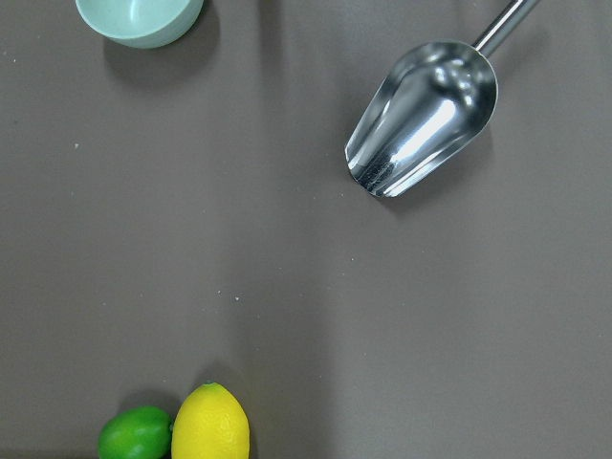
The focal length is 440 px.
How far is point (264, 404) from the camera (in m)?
0.42
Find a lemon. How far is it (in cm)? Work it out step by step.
Position in the image: (211, 425)
Edge pixels: (175, 420), (247, 420)
Apparent size = 247 - 175 = 72 px
Real size: about 6.1 cm
Depth = focal length * real size / apparent size = 440 * 6.1 / 72 = 37.3 cm
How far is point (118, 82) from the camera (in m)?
0.49
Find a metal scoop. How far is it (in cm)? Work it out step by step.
Position in the image: (434, 102)
Edge pixels: (408, 51), (483, 126)
Apparent size = sqrt((483 - 408)^2 + (126 - 51)^2) = 106 px
Real size: about 9.6 cm
Depth = focal length * real size / apparent size = 440 * 9.6 / 106 = 39.8 cm
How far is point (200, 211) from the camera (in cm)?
45.3
